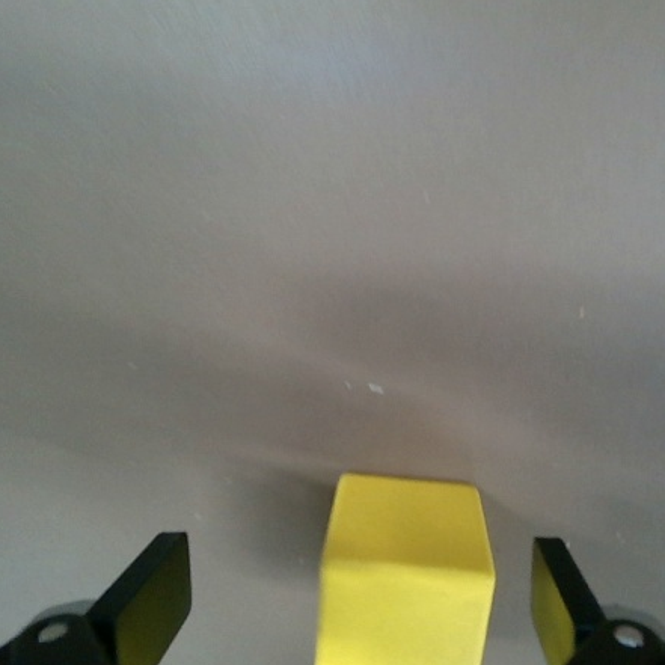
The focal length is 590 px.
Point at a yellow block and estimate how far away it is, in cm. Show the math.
Position in the image: (406, 566)
Opposite edges: (322, 584), (492, 595)
Span in the image = √((492 − 322)² + (595 − 584)²) = 170 px
Real span ≈ 4.8 cm
Depth = focal length × real span ÷ span in the image = 590 × 4.8 ÷ 170 = 16.7 cm
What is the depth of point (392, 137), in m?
0.174
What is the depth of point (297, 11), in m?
0.165
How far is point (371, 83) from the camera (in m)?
0.169
